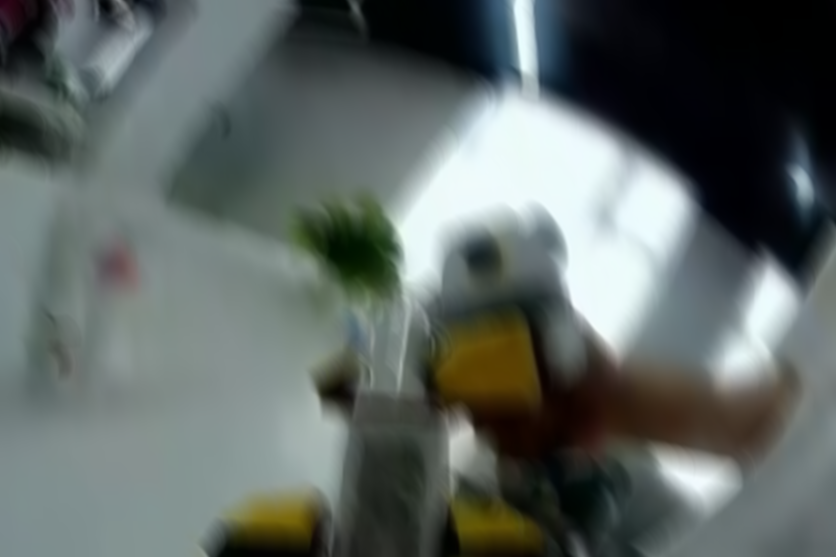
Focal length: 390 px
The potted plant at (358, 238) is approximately 27 cm in width.
